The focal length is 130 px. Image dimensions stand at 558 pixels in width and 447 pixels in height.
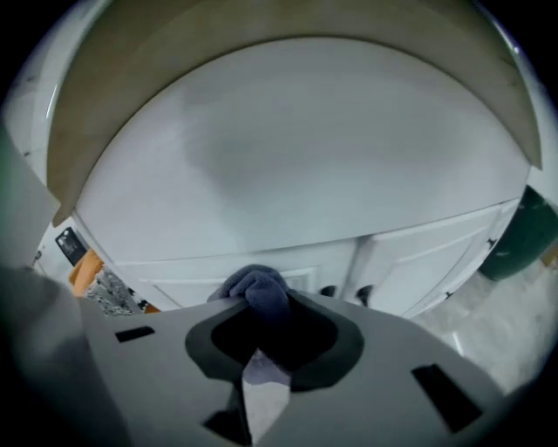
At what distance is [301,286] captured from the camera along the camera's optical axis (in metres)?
0.10

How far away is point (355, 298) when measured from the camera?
4.84 inches

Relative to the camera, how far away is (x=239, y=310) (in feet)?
0.25

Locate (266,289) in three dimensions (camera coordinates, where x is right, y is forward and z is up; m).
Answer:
(-0.009, 0.090, -0.046)

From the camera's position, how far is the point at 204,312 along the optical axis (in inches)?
2.57

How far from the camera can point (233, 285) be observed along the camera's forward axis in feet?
0.33

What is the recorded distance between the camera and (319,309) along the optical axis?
2.86 inches

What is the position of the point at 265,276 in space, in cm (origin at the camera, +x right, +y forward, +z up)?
(-1.0, 9.6, -3.9)

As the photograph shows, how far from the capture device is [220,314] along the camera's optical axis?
0.07 m

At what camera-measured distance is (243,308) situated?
0.08 meters

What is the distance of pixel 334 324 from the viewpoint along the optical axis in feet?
0.19
